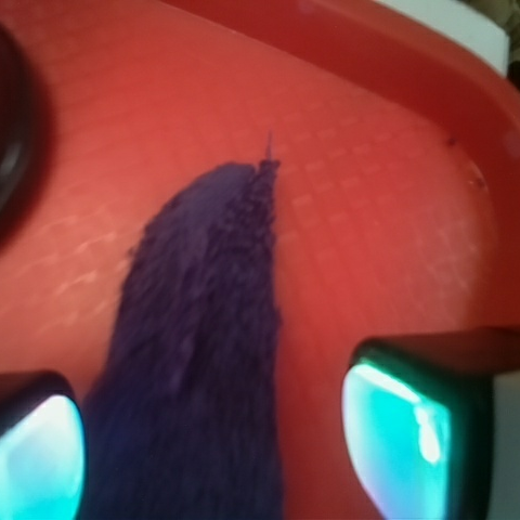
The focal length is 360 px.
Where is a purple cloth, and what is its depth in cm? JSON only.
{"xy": [179, 406], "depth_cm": 8.0}
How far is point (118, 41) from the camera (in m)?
0.106
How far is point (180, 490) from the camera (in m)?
0.077
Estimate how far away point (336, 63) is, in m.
0.107
